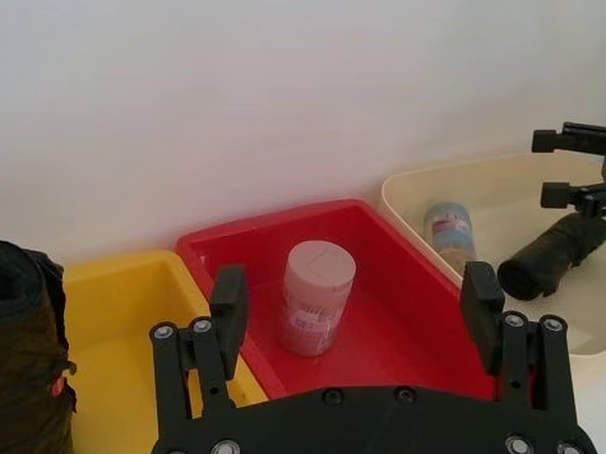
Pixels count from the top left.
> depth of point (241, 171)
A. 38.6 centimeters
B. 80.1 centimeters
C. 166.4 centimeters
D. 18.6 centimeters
A
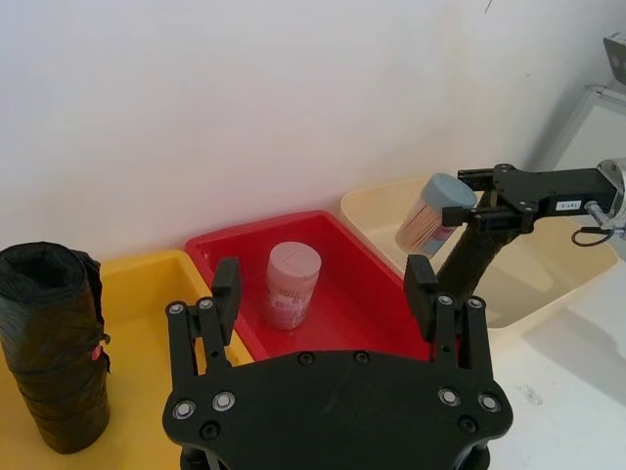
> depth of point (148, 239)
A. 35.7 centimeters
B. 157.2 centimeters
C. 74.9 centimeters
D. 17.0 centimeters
A
